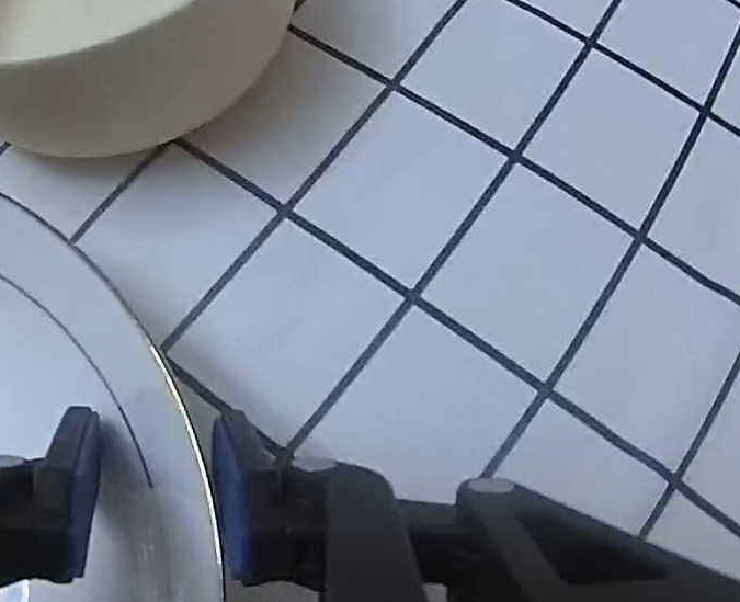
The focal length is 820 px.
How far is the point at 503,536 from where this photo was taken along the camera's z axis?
3.29 inches

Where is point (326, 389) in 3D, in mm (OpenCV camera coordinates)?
(-10, 20, 186)

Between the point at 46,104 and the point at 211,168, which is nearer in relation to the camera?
the point at 46,104

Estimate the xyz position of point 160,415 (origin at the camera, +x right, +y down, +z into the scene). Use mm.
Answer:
(-36, 20, 138)

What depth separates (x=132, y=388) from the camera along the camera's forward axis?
14.3 centimetres

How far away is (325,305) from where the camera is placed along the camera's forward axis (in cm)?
19.3

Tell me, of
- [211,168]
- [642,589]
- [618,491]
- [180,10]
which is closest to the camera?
[642,589]

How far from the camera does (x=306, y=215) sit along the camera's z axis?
20.2 cm

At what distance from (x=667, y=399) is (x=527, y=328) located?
0.039 m

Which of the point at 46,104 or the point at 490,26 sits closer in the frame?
the point at 46,104

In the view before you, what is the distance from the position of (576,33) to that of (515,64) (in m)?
0.023

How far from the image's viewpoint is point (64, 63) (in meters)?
0.156

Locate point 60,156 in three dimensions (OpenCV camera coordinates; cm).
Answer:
(-8.3, -3.9, 20.8)

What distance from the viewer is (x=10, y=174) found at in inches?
8.07

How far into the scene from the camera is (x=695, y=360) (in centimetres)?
19.0

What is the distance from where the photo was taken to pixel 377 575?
0.076 metres

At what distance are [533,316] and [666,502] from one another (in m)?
0.055

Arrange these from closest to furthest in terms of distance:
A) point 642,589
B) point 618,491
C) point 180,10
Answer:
point 642,589 → point 180,10 → point 618,491

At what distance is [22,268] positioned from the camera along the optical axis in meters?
0.154

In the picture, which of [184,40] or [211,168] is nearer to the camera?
[184,40]

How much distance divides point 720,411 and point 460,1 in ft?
0.438

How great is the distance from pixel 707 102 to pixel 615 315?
74 millimetres

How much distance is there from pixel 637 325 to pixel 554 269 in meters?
0.025
